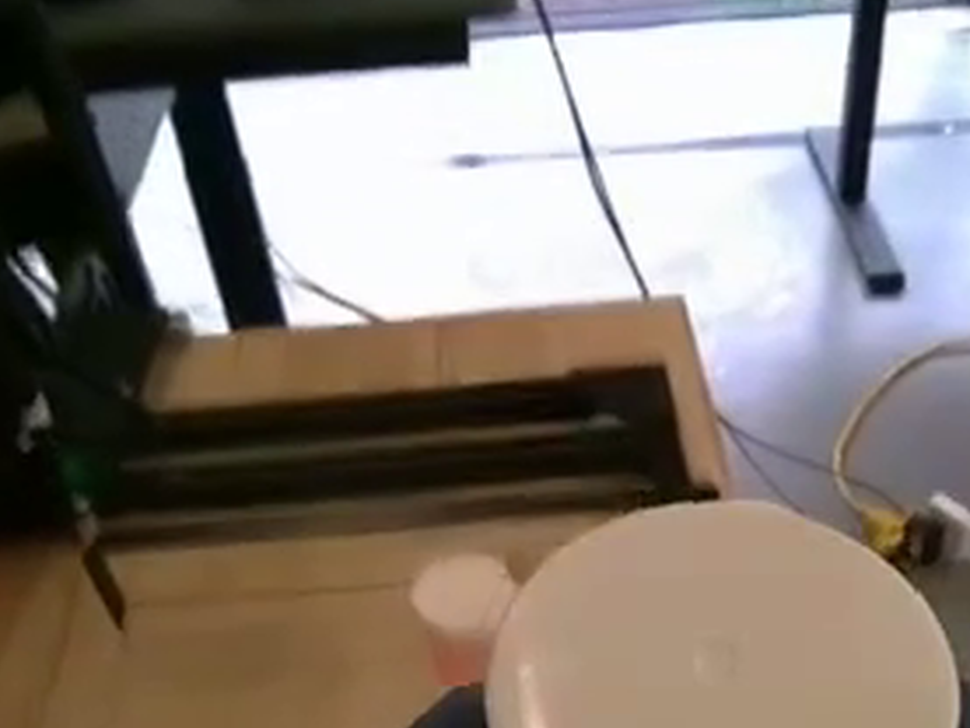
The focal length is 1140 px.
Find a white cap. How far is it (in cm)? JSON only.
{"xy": [726, 701], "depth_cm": 9.1}
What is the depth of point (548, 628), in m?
0.10
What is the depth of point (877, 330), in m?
2.33
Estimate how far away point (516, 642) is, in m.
0.10
